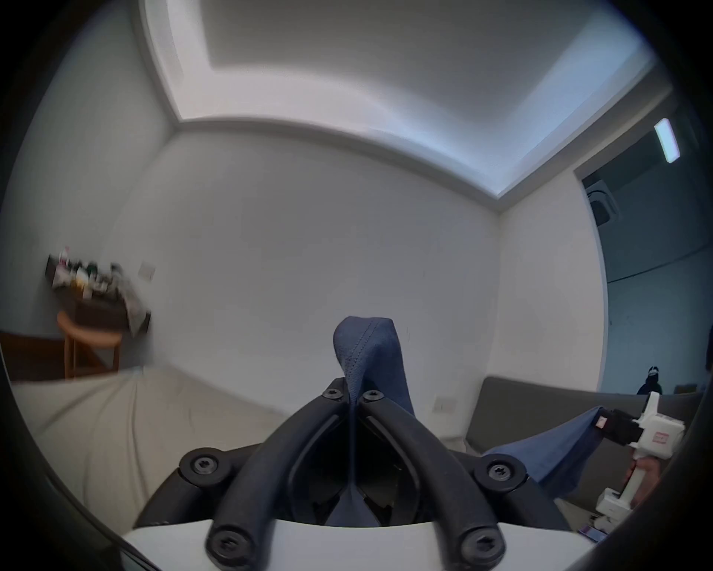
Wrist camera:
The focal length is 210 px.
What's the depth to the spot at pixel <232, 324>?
~106.2 cm
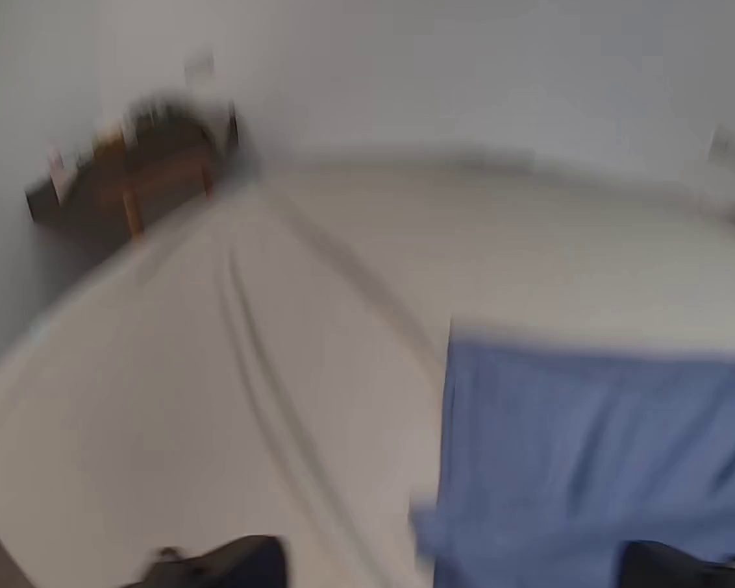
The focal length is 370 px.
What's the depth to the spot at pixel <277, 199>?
~108.9 cm
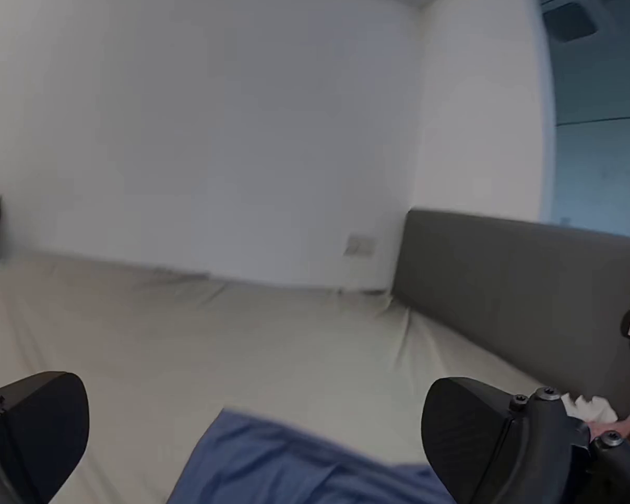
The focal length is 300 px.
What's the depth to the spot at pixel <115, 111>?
~108.9 cm
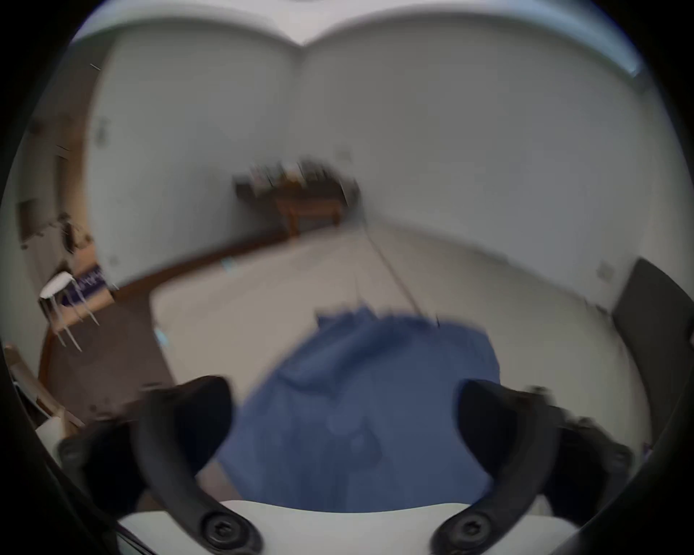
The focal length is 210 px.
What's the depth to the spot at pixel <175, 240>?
~137.7 cm
